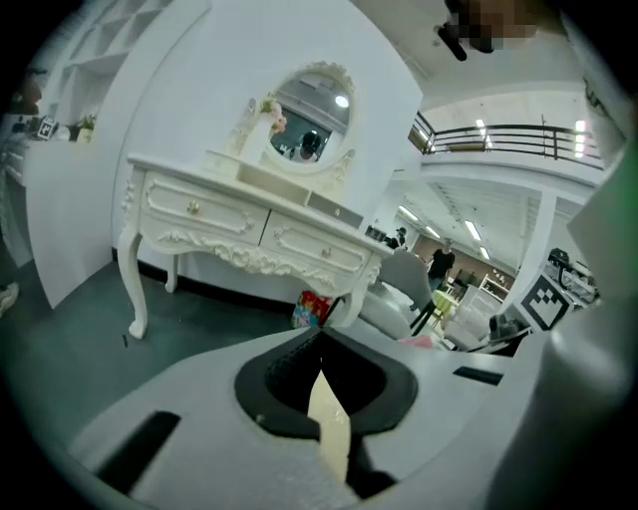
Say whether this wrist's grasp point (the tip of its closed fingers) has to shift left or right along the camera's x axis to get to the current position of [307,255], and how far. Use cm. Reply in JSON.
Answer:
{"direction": "left", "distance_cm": 4.5}

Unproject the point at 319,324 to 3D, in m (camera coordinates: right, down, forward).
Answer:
(0.004, 0.444, 0.885)

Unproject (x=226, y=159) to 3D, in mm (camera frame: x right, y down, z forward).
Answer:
(-388, -394, 518)

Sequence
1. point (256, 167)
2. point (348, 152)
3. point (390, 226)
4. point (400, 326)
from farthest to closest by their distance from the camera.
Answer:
point (390, 226) > point (348, 152) > point (400, 326) > point (256, 167)

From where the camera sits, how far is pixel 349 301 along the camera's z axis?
64.1 cm

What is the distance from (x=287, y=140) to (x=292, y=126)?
9.2 cm

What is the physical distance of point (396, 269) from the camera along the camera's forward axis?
995 mm

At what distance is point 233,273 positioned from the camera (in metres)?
0.867

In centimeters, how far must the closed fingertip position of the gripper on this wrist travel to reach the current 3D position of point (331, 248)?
38.1

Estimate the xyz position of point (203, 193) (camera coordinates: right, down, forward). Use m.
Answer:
(-0.300, -0.155, 0.323)

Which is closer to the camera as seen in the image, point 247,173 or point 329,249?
point 329,249

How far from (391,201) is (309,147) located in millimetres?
3833

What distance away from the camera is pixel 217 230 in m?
0.379

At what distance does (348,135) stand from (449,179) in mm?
2782

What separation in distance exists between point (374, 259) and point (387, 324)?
35.0 centimetres

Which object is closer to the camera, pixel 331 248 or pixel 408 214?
pixel 331 248

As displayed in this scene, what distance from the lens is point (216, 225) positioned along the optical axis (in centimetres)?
37.2

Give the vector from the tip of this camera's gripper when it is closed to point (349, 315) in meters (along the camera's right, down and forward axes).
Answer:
(0.129, 0.228, 0.535)

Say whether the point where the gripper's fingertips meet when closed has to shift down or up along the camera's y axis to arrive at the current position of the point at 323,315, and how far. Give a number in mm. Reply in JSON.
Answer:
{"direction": "down", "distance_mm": 326}

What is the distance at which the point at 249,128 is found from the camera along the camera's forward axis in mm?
556

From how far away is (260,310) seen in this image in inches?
39.39

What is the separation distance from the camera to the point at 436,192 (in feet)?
9.716

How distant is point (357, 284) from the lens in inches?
24.00

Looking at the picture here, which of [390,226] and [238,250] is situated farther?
[390,226]

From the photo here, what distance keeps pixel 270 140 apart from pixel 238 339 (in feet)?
3.573

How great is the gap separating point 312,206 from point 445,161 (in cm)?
324.4

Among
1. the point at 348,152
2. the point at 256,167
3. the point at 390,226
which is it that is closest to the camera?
the point at 256,167
